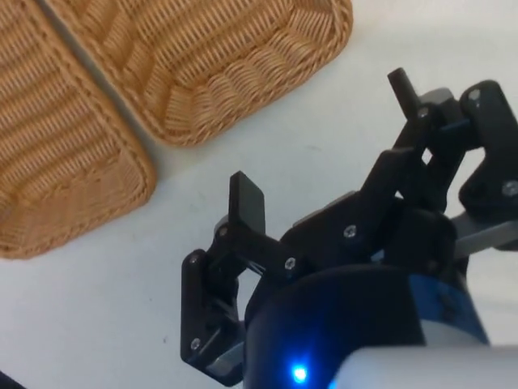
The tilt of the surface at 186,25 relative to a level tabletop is 1 degree.
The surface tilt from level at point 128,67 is 70 degrees.
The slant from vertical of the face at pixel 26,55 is 87 degrees.
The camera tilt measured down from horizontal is 57 degrees.
